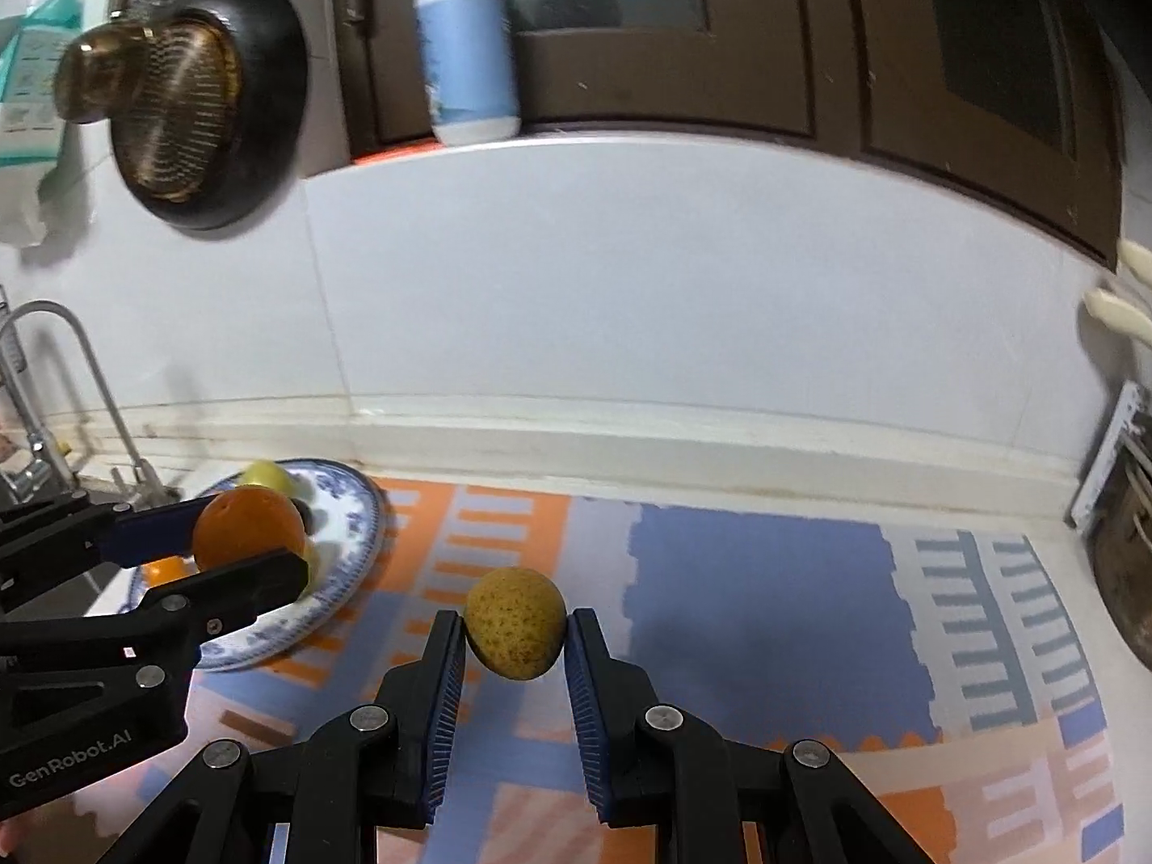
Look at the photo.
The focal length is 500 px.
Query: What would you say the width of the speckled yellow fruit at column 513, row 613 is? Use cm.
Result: 2.4 centimeters
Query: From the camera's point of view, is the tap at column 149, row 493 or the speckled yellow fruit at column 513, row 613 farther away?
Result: the tap
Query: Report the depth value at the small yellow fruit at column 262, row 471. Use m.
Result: 0.347 meters
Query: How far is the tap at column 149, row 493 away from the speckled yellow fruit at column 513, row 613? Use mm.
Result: 467 millimeters
